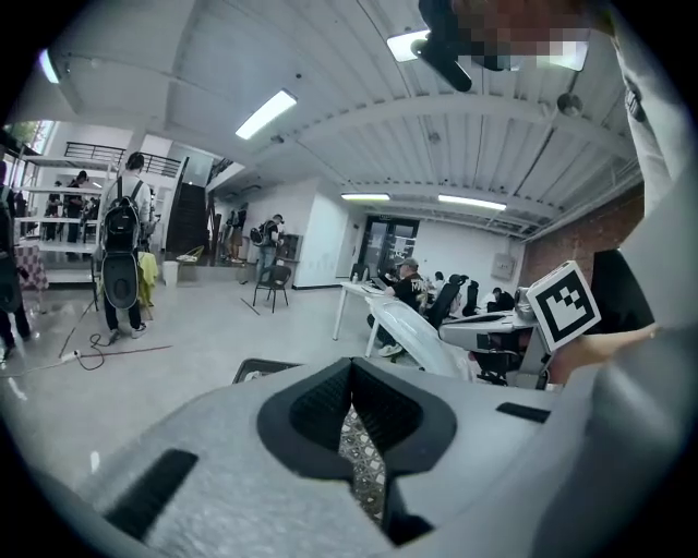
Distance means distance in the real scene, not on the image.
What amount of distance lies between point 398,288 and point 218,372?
1.866m

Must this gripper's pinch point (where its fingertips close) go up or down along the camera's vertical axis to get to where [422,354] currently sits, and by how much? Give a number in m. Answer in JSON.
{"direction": "down", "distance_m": 0.053}

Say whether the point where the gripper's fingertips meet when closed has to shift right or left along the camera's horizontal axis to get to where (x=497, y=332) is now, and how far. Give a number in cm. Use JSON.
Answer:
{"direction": "right", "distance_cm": 16.3}

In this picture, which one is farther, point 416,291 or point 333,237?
point 333,237

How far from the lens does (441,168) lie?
89.33 inches

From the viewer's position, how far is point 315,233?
3.952 metres

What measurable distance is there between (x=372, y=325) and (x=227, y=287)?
2.904 metres

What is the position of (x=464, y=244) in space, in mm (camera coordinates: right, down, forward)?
(3131, -892, 3900)

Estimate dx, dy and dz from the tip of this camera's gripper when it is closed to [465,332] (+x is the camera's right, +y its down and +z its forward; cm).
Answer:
(13.8, 1.6, 6.6)

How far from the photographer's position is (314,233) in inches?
154.22

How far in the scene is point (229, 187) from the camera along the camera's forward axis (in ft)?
15.465

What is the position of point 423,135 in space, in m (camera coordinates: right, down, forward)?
(1.000, -1.898, 1.680)

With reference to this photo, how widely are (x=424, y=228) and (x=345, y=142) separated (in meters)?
3.222

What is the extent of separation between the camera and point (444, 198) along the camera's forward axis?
2575 mm

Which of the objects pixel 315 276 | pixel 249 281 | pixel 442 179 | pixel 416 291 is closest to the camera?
pixel 416 291

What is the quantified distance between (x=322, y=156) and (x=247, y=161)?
1.723 m

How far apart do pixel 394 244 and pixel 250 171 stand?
4.364 metres

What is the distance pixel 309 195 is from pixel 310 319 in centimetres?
294.9

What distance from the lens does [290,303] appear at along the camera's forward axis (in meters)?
2.962

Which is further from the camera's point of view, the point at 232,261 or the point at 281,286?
the point at 232,261

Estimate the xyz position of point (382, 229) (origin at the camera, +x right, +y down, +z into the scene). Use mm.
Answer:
(1031, -1482, 4899)

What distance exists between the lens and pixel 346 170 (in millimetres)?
3175

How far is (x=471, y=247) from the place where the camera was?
12.486ft

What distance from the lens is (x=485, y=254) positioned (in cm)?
362.7

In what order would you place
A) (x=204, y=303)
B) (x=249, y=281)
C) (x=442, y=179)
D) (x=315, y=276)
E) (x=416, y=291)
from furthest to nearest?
1. (x=315, y=276)
2. (x=249, y=281)
3. (x=442, y=179)
4. (x=204, y=303)
5. (x=416, y=291)

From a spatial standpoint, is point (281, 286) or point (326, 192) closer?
point (281, 286)

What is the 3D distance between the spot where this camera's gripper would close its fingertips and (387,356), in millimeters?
2008
